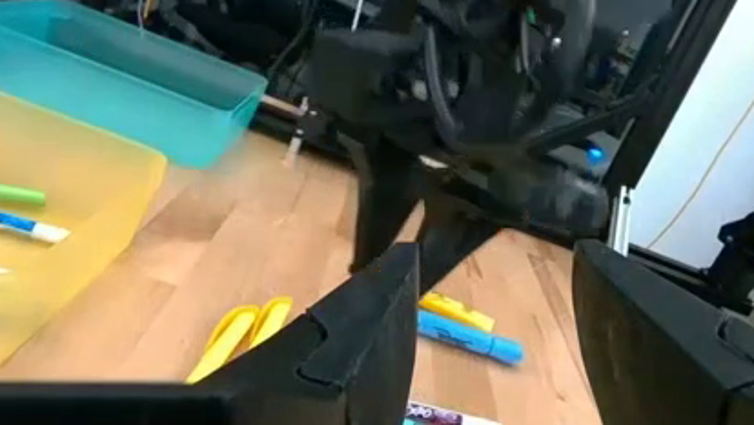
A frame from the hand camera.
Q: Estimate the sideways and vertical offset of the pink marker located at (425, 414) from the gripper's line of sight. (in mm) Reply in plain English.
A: Roughly 23 millimeters to the left and 214 millimeters down.
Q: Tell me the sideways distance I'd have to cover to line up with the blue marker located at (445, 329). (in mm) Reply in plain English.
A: From here, 10 millimeters to the left.
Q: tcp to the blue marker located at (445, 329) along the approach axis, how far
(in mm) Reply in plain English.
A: I'd say 300 millimeters.
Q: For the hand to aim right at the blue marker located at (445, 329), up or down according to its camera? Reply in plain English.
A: Camera frame says down.
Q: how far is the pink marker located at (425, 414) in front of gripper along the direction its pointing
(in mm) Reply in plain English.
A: Around 195 millimeters to go.
